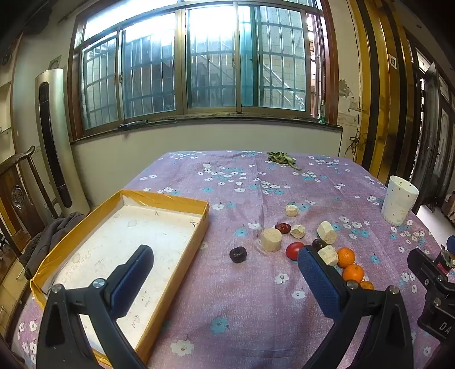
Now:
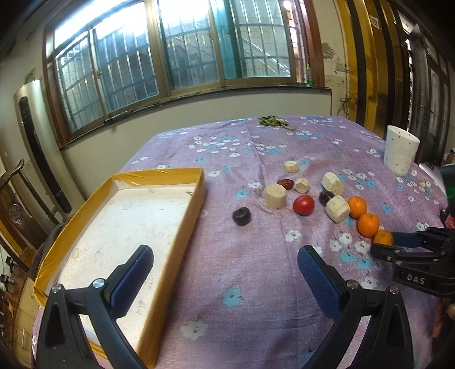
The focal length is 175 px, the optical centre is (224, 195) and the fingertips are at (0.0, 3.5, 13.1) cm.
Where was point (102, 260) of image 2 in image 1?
[102, 271]
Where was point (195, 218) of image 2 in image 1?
[195, 249]
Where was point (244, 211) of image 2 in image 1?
[241, 250]
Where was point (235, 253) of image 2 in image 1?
[227, 287]
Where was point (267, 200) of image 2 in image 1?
[263, 243]
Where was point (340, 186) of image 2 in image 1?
[334, 235]
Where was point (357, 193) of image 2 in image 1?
[349, 242]
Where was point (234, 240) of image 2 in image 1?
[228, 276]
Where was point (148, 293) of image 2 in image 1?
[143, 310]
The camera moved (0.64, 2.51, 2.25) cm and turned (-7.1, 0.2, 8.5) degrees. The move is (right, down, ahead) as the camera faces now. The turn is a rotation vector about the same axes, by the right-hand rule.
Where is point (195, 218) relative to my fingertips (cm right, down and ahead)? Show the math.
In image 1: (195, 249)
Lens distortion: too large to triangulate
Depth by eye ≈ 24.9 cm
Right of the camera = (x − centre x) × depth / focal length = (195 − 224) × 24.9 / 175 = -4.1 cm
Down from the camera = (y − centre y) × depth / focal length = (218 − 195) × 24.9 / 175 = 3.3 cm
Offset = (right, down, depth) − fingertips = (-4.1, 3.3, 24.9) − (0.0, 3.5, 13.1) = (-4.1, -0.2, 11.8) cm
Between the fingers? no
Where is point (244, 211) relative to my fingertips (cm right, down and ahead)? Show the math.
In image 1: (241, 250)
Lens distortion: too large to triangulate
Depth by eye ≈ 23.6 cm
Right of the camera = (x − centre x) × depth / focal length = (244 − 224) × 23.6 / 175 = 2.7 cm
Down from the camera = (y − centre y) × depth / focal length = (211 − 195) × 23.6 / 175 = 2.2 cm
Offset = (right, down, depth) − fingertips = (2.7, 2.2, 23.6) − (0.0, 3.5, 13.1) = (2.7, -1.3, 10.5) cm
Between the fingers? no
